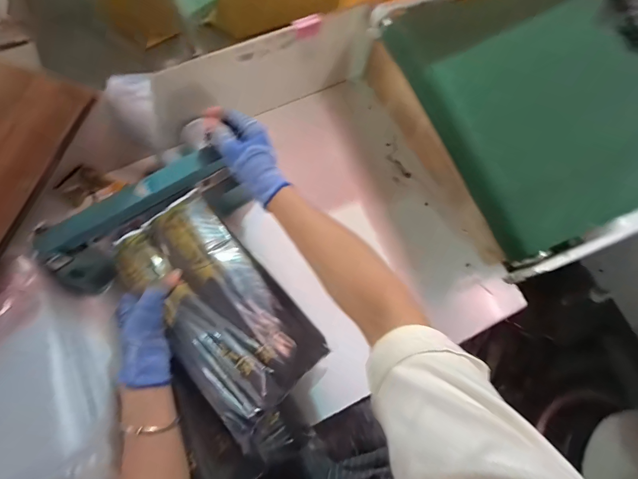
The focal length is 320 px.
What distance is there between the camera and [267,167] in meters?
0.39

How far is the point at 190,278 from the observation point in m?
0.39

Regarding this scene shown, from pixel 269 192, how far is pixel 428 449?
0.952 feet

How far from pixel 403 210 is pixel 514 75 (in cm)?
29.6

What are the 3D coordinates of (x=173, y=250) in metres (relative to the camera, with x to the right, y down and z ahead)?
(-0.180, 0.014, 0.401)

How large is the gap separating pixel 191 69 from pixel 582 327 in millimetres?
1114

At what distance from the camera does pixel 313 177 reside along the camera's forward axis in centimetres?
62.2

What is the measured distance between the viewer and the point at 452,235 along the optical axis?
1.759ft

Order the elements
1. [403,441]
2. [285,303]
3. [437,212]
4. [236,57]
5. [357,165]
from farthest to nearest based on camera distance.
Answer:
[357,165]
[437,212]
[236,57]
[285,303]
[403,441]

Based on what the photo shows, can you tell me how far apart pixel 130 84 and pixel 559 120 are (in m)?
0.66

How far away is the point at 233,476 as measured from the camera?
0.39 meters

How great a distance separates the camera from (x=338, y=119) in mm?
608

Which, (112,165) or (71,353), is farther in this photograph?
(112,165)

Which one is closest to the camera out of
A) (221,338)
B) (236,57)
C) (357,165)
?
(221,338)

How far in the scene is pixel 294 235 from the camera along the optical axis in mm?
371

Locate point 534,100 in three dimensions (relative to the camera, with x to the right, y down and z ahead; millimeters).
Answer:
(368, -236, 549)

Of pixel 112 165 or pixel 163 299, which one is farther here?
pixel 112 165

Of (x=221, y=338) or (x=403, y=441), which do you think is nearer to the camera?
(x=403, y=441)

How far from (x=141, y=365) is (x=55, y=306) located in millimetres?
172

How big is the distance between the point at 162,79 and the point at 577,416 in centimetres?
114.7

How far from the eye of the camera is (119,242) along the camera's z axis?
0.41 m

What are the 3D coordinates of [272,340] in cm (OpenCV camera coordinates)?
(-5.6, 12.2, 38.7)

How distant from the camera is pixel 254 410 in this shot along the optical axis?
1.184 feet
